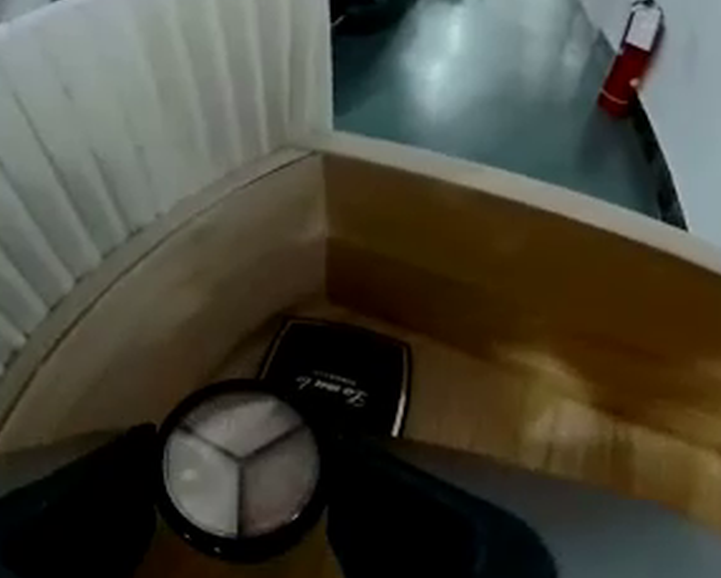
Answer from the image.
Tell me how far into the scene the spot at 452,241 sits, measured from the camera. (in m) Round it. 0.15
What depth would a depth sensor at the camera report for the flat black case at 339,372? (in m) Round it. 0.18
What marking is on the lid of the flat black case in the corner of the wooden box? Light-colored script lettering
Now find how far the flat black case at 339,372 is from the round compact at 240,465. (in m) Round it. 0.09
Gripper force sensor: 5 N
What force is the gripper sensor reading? 5 N
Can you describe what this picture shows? A dark gripper holds a round three-section palette over a wooden drawer or box with a flat black case inside, and a red fire extinguisher stands in the background.
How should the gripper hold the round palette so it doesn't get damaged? Gently, by its outer rim
